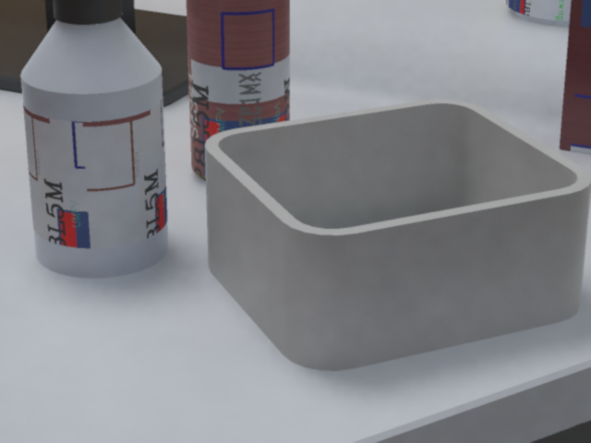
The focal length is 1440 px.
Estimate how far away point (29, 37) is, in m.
0.967
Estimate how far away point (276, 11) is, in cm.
71.9
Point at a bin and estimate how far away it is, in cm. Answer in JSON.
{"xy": [402, 261], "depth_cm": 57.0}
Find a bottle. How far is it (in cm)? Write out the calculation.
Location: (95, 145)
Opposite edges: (26, 141), (163, 134)
Size in the image = sqrt((163 - 26)**2 + (141 - 134)**2) = 137 px
Real size ~ 6.2 cm
Distance from the camera = focal length * real size / size in the image = 1440 * 6.2 / 137 = 65.2 cm
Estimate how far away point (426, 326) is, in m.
0.587
